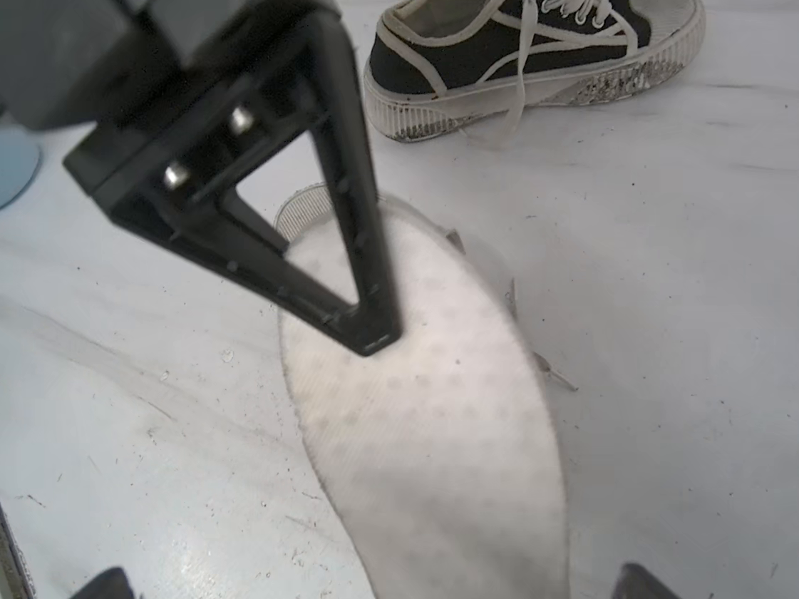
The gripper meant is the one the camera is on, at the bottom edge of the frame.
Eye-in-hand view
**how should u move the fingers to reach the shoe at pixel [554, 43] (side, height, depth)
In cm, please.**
It's 12.3 cm right, 10.0 cm up and 30.6 cm forward.

